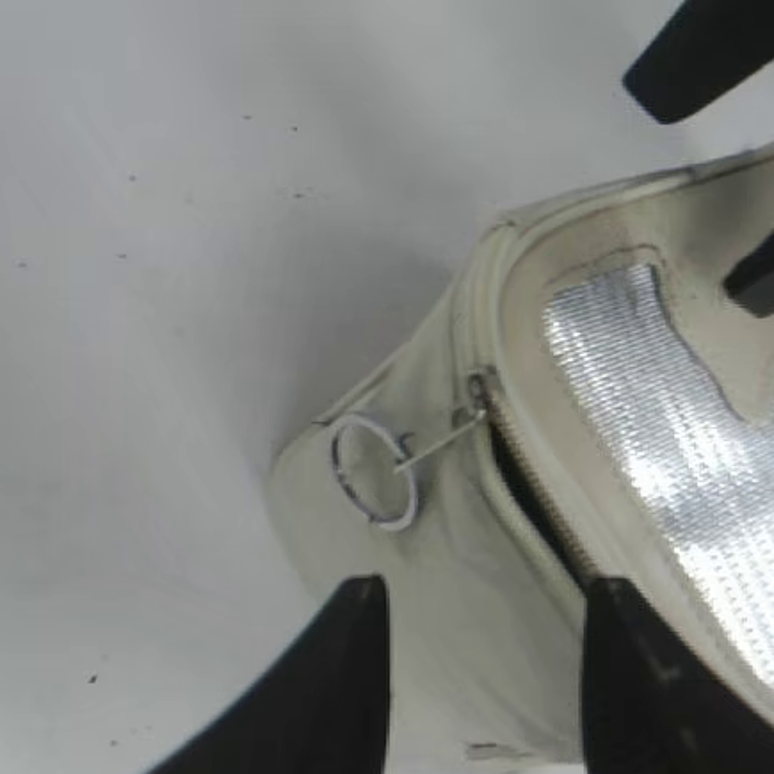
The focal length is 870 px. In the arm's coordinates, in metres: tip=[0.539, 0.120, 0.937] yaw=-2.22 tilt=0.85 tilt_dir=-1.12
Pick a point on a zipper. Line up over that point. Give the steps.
Zipper: pixel (531, 507)
Spot straight below the gripper: (213, 697)
Gap right in the image ≈ 0.032 m
Gap up in the image ≈ 0.033 m
Image right, in the arm's axes = (cos(yaw), sin(yaw)) = (cos(-2.22), sin(-2.22)) = (-0.605, -0.797)
Image up, in the arm's axes = (-sin(yaw), cos(yaw)) = (0.797, -0.605)
Move = gap right · image right + gap up · image up = 0.032 · (-0.605, -0.797) + 0.033 · (0.797, -0.605) = (0.007, -0.045) m
Target = tip + move = (0.539, 0.120) + (0.007, -0.045) = (0.546, 0.075) m
Distance to move = √(0.007² + (-0.045)²) = 0.046 m
Already lined up (within 0.02 m)? 0.046 ≥ 0.02, so no
